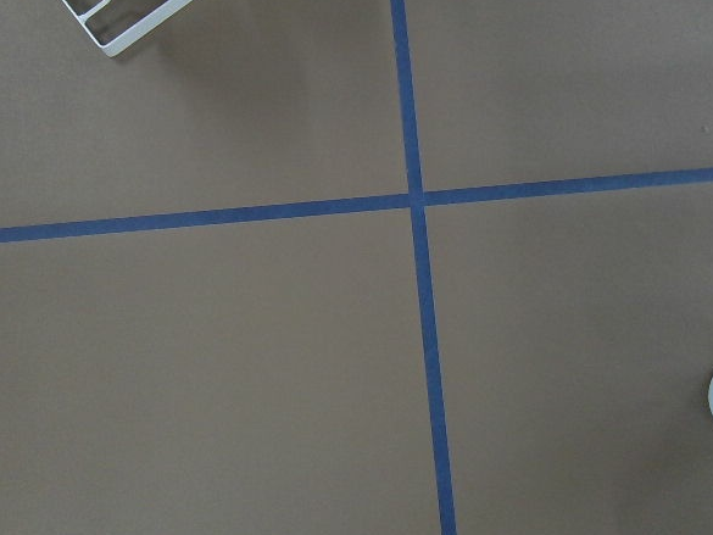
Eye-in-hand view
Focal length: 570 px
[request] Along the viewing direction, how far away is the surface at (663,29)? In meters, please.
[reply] 0.404 m, roughly.
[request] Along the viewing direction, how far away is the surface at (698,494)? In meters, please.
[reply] 0.380 m, roughly.
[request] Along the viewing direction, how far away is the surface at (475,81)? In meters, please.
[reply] 0.399 m, roughly.
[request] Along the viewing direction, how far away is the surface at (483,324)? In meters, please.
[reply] 0.387 m, roughly.
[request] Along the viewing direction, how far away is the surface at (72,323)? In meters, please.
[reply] 0.383 m, roughly.
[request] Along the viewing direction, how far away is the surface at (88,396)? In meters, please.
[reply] 0.379 m, roughly.
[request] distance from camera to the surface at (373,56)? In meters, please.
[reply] 0.399 m or so.
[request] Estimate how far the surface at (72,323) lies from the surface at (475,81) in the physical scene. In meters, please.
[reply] About 0.324 m apart.
